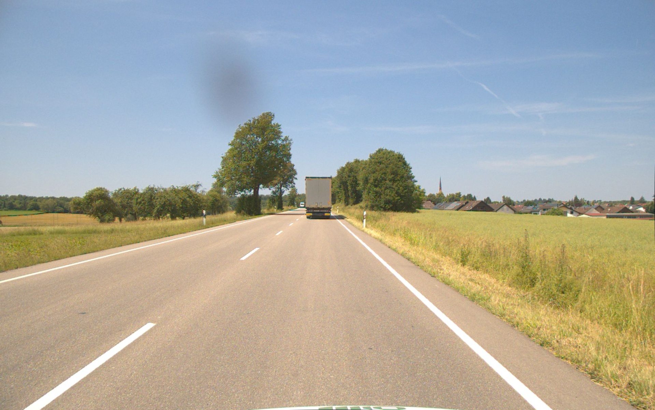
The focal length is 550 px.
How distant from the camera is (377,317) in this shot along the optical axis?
7609mm

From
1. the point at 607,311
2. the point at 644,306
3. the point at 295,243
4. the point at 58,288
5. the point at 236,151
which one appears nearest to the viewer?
the point at 644,306

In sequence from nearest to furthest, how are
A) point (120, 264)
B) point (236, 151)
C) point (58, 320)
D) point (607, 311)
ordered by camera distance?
point (58, 320) → point (607, 311) → point (120, 264) → point (236, 151)

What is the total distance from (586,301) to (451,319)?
3.53m

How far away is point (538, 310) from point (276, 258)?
820 centimetres

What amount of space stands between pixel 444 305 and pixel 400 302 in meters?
0.68

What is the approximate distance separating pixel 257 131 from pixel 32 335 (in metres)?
67.9

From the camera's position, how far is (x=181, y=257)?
15.6 m

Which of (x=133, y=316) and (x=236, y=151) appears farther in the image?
(x=236, y=151)

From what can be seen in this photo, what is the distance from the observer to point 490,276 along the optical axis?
45.3 feet

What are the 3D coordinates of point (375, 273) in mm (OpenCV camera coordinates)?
(946, 1530, 12284)

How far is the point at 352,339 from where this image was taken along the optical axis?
6263mm

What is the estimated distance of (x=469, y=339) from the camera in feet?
20.8

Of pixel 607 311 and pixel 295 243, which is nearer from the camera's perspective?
pixel 607 311

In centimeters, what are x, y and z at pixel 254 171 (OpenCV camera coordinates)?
(-1045, -378, 7321)

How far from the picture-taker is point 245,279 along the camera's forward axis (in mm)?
11080

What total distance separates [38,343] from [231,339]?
207cm

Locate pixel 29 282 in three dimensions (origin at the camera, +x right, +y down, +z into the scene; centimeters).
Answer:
(-582, 147, 1055)

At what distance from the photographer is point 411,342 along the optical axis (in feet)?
20.4

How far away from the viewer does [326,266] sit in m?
13.7

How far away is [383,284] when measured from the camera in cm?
1074

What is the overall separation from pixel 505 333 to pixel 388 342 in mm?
1516

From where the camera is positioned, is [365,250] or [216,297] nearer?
[216,297]
